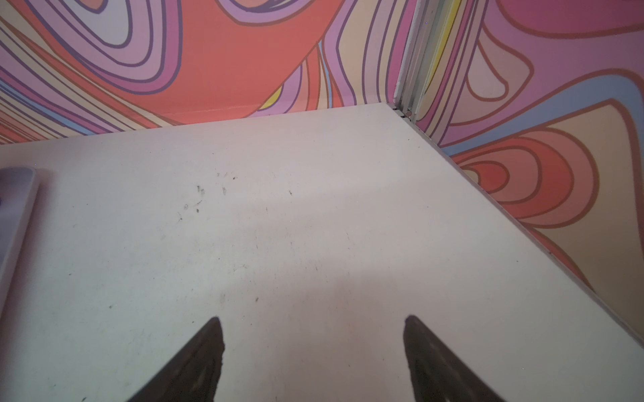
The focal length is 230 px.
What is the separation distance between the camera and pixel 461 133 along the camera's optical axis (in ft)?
1.12

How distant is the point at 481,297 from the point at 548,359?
1.71 inches

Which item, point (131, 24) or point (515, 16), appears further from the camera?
point (131, 24)

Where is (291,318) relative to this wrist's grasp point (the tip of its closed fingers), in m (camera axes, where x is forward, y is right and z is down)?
(0.066, -0.011, 0.029)

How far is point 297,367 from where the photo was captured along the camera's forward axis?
141mm

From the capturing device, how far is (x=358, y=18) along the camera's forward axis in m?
0.34

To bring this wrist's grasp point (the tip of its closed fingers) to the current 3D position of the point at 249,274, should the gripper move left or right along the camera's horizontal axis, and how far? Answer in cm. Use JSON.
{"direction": "left", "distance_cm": 4.7}

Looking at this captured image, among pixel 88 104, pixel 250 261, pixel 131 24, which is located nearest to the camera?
pixel 250 261

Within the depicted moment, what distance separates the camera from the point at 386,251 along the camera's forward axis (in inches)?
7.76

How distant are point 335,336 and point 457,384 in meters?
0.10

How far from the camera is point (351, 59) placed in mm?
378

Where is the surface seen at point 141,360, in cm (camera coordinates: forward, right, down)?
(14.4, -10.7, 9.6)

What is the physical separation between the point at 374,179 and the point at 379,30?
25.3cm

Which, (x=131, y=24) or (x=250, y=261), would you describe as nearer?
(x=250, y=261)

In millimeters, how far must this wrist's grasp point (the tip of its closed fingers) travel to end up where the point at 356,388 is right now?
73

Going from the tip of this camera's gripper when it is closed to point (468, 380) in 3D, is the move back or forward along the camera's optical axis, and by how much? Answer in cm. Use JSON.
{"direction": "back", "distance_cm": 3.3}

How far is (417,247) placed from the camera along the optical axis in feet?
0.66

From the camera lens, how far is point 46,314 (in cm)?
16.3

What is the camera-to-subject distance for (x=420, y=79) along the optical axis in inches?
15.55

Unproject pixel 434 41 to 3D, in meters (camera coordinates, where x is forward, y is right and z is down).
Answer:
(0.357, 0.199, -0.236)

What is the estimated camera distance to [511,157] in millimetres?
274

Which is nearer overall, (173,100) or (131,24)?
(131,24)

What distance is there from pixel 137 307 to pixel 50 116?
37.2 cm

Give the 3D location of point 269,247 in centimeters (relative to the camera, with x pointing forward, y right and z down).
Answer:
(20.1, -3.5, 4.0)

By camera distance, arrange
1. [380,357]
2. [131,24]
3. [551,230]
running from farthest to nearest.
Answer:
[131,24], [551,230], [380,357]
